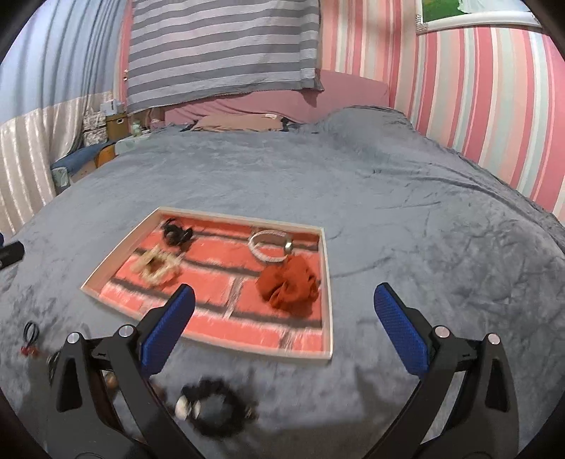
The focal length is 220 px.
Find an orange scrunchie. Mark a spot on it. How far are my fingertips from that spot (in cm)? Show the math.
Where the fingertips would meet: pixel (283, 285), depth ≈ 12.9 cm
Orange scrunchie: pixel (289, 286), depth ≈ 24.3 cm
Ahead = object depth - fingertip depth = 24.3 - 12.9 = 11.4 cm
Right of the fingertips ≈ 0.7 cm
Down from the fingertips ≈ 3.4 cm
Straight-line distance = sqrt(ahead^2 + right^2 + down^2) = sqrt(11.4^2 + 0.7^2 + 3.4^2) = 11.9 cm
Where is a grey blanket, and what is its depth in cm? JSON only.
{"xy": [410, 215], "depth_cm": 44.5}
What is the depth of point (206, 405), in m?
0.150
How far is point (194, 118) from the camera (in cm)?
159.8
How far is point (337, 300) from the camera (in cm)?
28.5
